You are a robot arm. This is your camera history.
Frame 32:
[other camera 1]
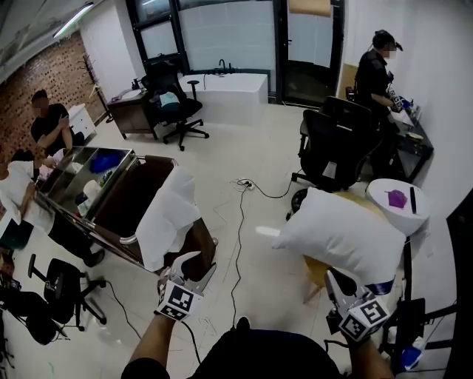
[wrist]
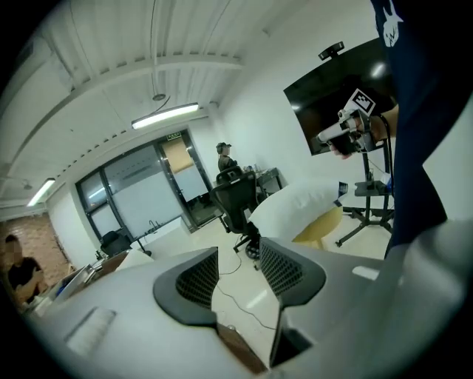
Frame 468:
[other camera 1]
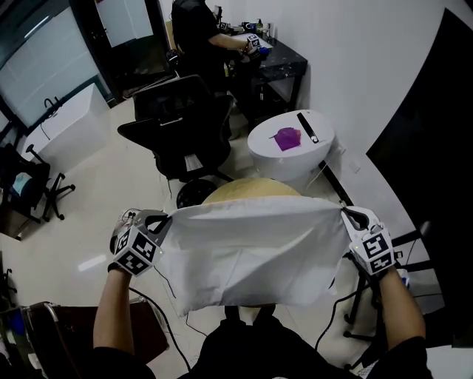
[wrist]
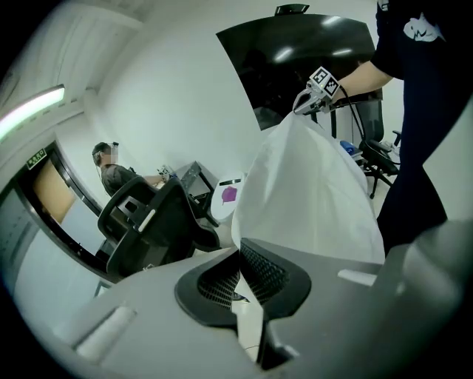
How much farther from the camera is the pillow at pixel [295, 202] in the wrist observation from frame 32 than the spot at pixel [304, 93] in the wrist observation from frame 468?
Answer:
0.22m.
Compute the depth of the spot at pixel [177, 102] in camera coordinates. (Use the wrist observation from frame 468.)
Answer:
0.96m.
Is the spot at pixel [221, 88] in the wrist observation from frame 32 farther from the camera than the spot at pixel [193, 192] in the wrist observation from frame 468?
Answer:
Yes.
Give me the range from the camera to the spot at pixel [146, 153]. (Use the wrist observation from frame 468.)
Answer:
1.37m.
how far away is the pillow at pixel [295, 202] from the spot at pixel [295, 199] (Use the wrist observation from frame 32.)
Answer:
0.02m.
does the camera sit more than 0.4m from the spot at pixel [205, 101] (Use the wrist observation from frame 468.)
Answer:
Yes.
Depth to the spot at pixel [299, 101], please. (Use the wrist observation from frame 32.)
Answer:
0.80m.
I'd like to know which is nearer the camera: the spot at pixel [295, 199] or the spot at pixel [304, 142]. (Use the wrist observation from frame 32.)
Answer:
The spot at pixel [295, 199].
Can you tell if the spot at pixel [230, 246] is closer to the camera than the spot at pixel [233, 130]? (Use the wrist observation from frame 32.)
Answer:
Yes.
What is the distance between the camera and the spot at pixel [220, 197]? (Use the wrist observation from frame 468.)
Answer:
1.21m.
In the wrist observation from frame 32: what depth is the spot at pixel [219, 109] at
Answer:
2.52m.
